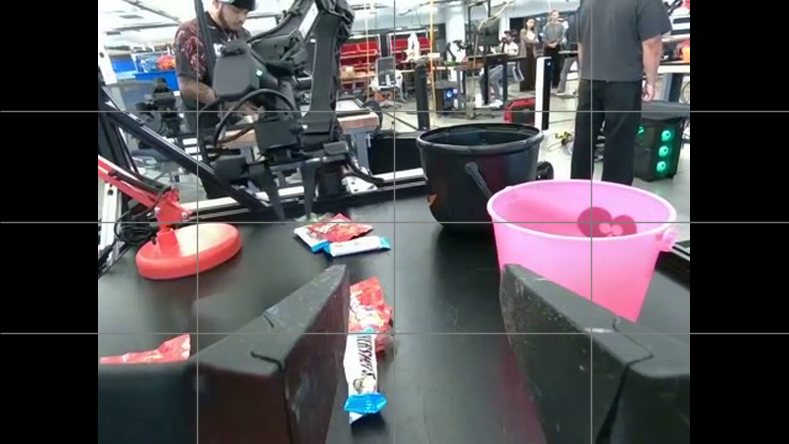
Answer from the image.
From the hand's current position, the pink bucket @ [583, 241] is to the right.
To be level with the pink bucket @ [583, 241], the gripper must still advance sixteen centimetres.
